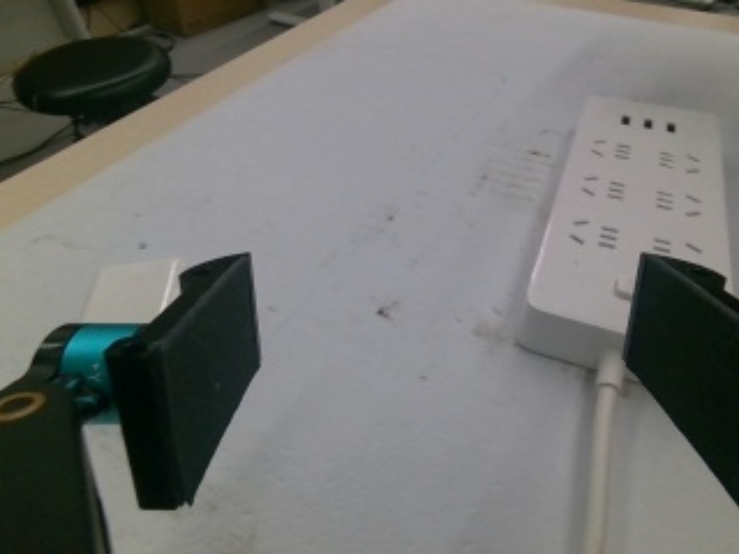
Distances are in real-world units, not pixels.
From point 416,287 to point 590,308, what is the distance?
90 mm

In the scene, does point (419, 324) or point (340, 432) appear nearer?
point (340, 432)

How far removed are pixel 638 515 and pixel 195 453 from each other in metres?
0.175

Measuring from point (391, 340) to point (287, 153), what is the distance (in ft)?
0.615

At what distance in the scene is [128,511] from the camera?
0.196 metres

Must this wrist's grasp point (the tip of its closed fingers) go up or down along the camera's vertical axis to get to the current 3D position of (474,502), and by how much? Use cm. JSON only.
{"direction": "down", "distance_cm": 7.9}

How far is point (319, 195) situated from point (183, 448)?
270 mm

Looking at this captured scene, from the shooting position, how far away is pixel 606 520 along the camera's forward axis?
0.179 m

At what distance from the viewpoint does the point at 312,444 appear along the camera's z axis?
21.0 cm

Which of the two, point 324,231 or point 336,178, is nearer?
point 324,231

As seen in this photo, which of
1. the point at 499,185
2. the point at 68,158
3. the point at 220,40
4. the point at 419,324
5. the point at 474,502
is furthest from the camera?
the point at 220,40

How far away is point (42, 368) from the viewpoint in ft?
0.257

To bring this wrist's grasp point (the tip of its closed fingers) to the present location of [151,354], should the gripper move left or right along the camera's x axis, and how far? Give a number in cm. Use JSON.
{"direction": "left", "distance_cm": 4.5}

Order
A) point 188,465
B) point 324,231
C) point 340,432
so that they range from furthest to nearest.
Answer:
point 324,231 > point 340,432 > point 188,465

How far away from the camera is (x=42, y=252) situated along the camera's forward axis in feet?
1.012

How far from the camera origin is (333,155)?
0.365 m

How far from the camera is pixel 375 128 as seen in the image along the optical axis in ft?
1.274

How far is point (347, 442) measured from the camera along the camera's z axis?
21.0 cm

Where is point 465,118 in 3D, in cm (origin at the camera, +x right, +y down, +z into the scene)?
(7.6, -12.5, 39.3)

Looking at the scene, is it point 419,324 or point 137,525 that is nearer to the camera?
point 137,525

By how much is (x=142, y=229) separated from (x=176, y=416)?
275 millimetres

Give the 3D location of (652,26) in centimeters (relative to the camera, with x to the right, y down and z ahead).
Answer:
(30.1, -26.6, 51.2)

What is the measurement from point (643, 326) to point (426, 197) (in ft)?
0.780

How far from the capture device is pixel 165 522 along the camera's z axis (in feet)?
0.630

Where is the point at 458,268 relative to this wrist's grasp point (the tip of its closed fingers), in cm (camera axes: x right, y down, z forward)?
(3.4, -1.2, 16.4)

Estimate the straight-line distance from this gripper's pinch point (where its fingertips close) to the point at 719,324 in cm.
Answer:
5.4

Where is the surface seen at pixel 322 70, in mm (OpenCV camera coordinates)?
(-43, -192, 469)
